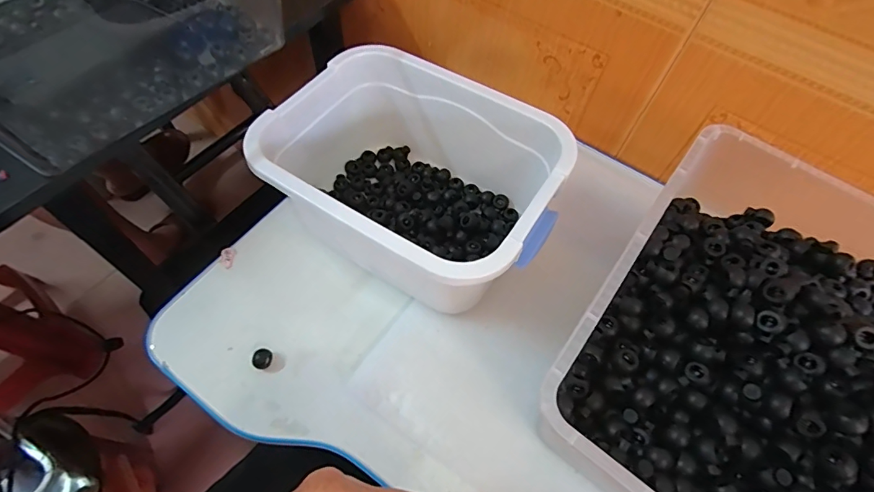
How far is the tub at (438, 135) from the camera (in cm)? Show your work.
Edges: (262, 113), (516, 262)
Physical size ≈ 28.1 cm
Size in pixels = √((516 − 262)² + (262 − 113)²) = 294 px
Focal length ≈ 450 px
Distance from the camera = focal length × physical size / size in pixels = 450 × 28.1 / 294 = 43.0 cm
